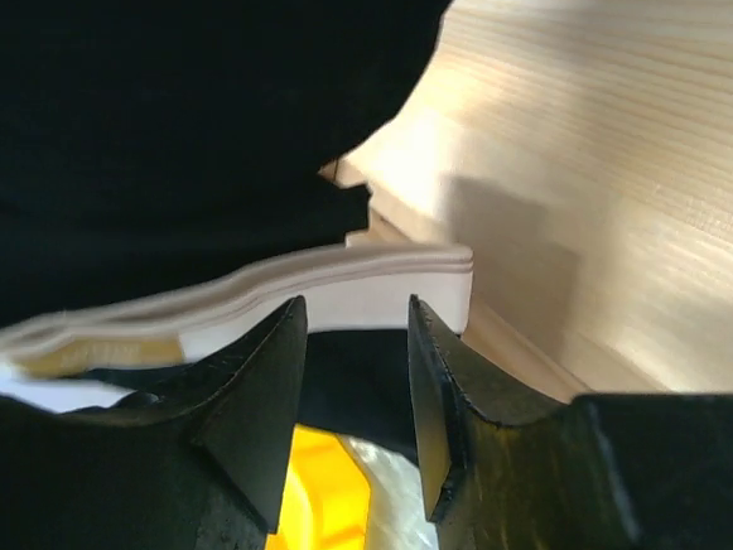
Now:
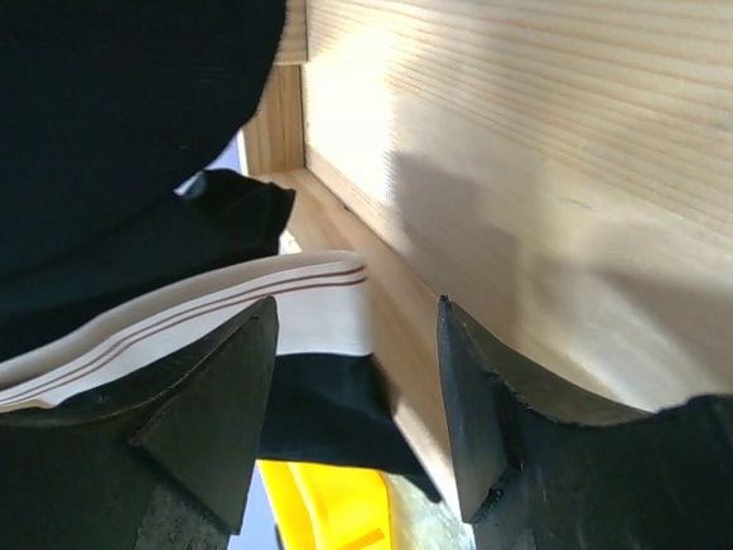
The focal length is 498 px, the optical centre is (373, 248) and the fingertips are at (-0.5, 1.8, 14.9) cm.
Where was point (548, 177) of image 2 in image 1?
[619, 209]
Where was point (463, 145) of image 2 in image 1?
[535, 176]
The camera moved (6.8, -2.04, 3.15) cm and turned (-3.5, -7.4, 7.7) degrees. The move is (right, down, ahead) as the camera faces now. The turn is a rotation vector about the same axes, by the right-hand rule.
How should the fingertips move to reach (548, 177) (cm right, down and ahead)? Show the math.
Same point in image 1: (619, 209)
Lens distortion: small
With the camera's turn undone = (619, 209) rotated by (3.5, 7.4, -7.7) degrees = (697, 134)
Disparity in x = 697 - 548 = 149 px
Pixels from centre = 697 - 373 = 324 px
Depth = (focal length · move right - pixels from centre · move ahead) / disparity = (498 · 6.8 - 324 · 3.15) / 149 = (3386.4 - 1020.6) / 149 = 2365.8 / 149 = 15.9 cm
Right of the camera = (x - centre x) · depth / focal length = (548 - 373) · 15.9 / 498 = 5.6 cm
Down from the camera = (y - centre y) · depth / focal length = (177 - 248) · 15.9 / 498 = -2.3 cm
Offset = (right, down, depth) - fingertips = (5.6, -2.3, 15.9) - (-0.5, 1.8, 14.9) = (6.1, -4.1, 1.0) cm
Would the fingertips close on that exact spot? no
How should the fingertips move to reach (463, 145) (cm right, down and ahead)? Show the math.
Same point in image 1: (535, 176)
Lens distortion: small
With the camera's turn undone = (535, 176) rotated by (3.5, 7.4, -7.7) degrees = (598, 113)
Disparity in x = 598 - 463 = 135 px
Pixels from centre = 598 - 373 = 225 px
Depth = (focal length · move right - pixels from centre · move ahead) / disparity = (498 · 6.8 - 225 · 3.15) / 135 = (3386.4 - 708.75) / 135 = 2677.65 / 135 = 19.8 cm
Right of the camera = (x - centre x) · depth / focal length = (463 - 373) · 19.8 / 498 = 3.6 cm
Down from the camera = (y - centre y) · depth / focal length = (145 - 248) · 19.8 / 498 = -4.1 cm
Offset = (right, down, depth) - fingertips = (3.6, -4.1, 19.8) - (-0.5, 1.8, 14.9) = (4.1, -5.9, 4.9) cm
Would the fingertips close on that exact spot? no
